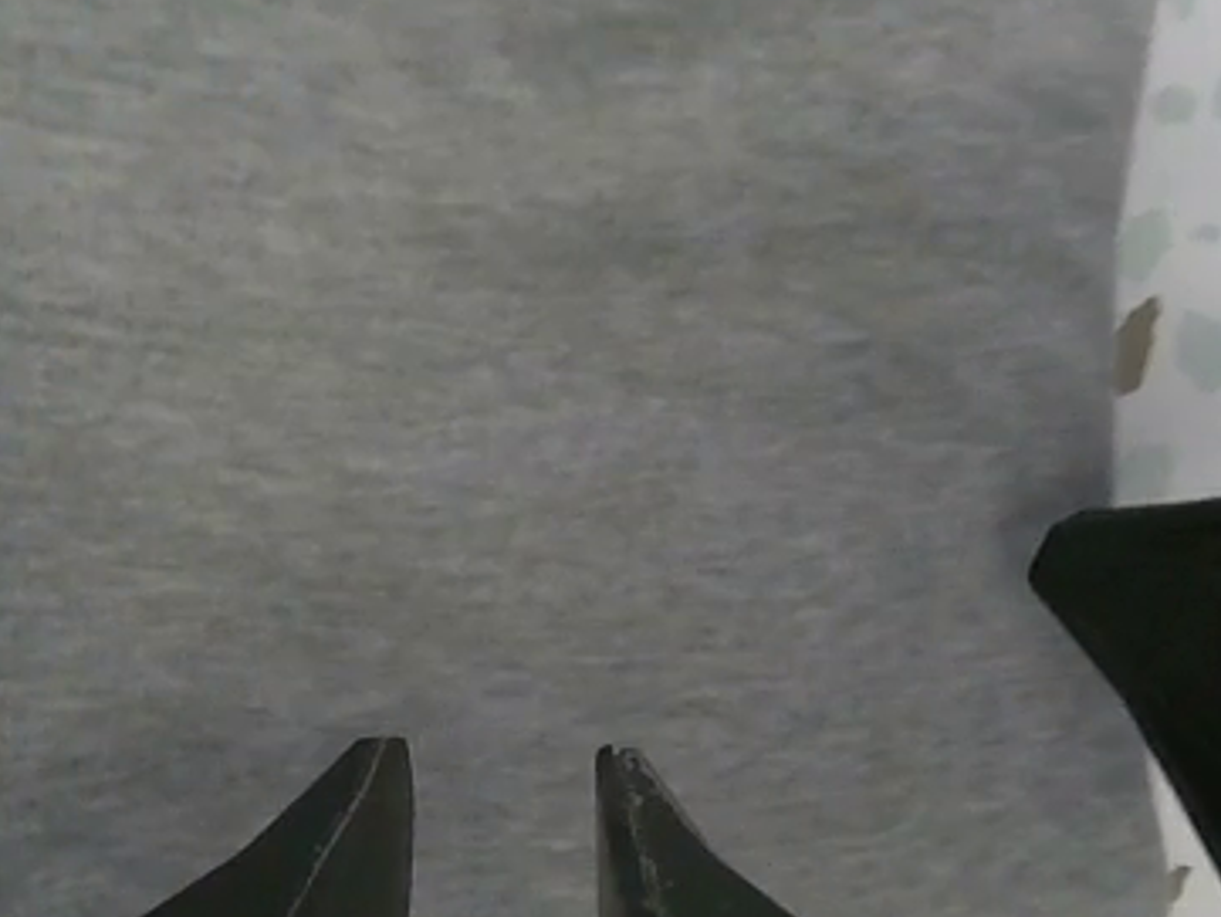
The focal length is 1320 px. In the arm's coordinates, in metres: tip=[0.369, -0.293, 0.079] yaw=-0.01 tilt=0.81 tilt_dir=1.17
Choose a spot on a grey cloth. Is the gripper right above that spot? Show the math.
Grey cloth: at (495, 194)
Going straight down, the gripper lands at: (397, 691)
Gap right in the picture ≈ 0.017 m
Gap up in the picture ≈ 0.072 m
Picture right, in the arm's axes = (cos(yaw), sin(yaw)) = (cos(-0.01), sin(-0.01)) = (1.000, -0.010)
Picture up, in the arm's axes = (-sin(yaw), cos(yaw)) = (0.010, 1.000)
Move = gap right × picture right + gap up × picture up = 0.017 × (1.000, -0.010) + 0.072 × (0.010, 1.000) = (0.018, 0.072) m
New position = tip + move = (0.369, -0.293) + (0.018, 0.072) = (0.387, -0.221) m
Length of the move = √(0.018² + 0.072²) = 0.074 m
Lined up (within 0.02 m)? 0.074 ≥ 0.02, so no
